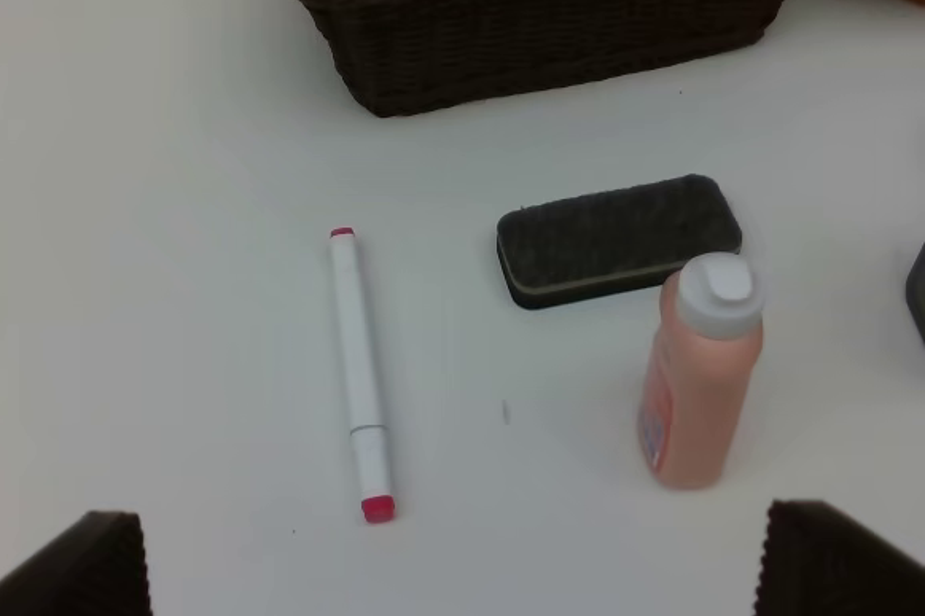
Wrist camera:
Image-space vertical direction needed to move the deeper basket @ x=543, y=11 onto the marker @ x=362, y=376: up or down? down
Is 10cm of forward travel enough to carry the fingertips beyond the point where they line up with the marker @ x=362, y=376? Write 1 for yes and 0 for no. 0
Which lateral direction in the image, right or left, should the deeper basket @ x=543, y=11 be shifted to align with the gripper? left
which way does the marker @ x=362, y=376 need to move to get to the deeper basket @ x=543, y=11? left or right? right
